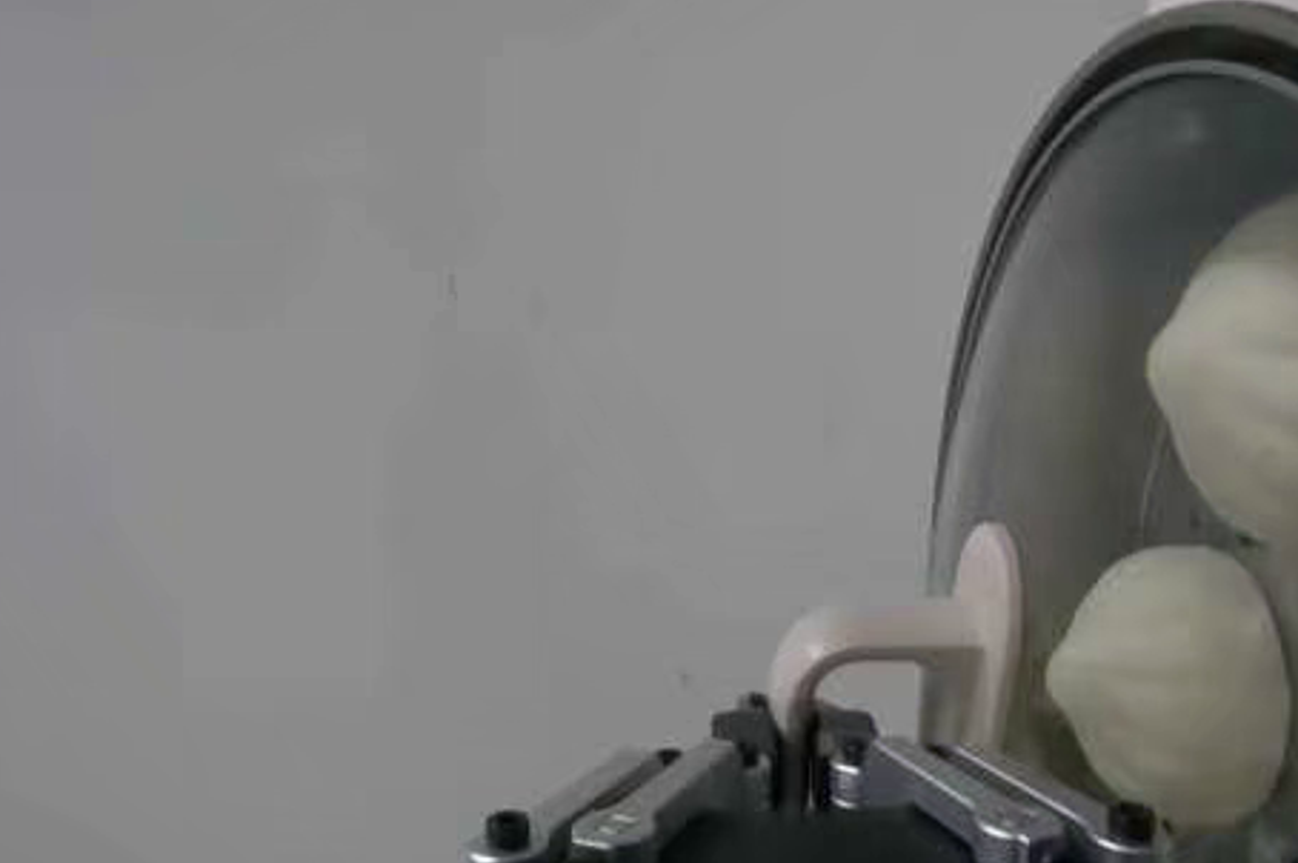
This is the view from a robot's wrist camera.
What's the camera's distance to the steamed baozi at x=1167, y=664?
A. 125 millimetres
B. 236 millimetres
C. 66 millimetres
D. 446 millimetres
B. 236 millimetres
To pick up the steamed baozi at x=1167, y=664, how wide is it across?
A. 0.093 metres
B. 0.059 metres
B. 0.059 metres
